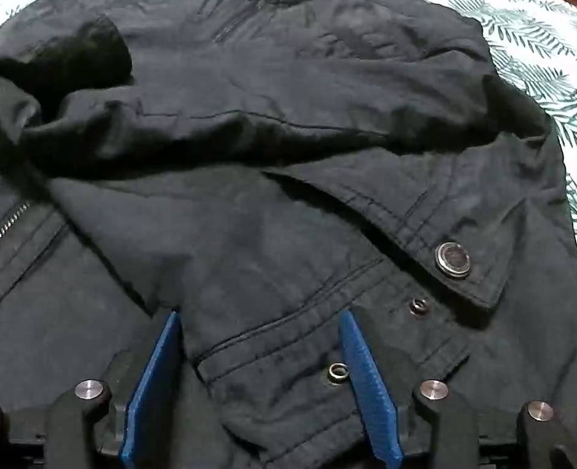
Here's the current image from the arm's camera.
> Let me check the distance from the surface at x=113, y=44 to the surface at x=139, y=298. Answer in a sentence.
It comes to 0.138 meters.
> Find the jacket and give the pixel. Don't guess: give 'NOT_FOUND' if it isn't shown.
x=270, y=89
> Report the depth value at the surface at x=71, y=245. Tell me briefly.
Approximately 0.134 meters.
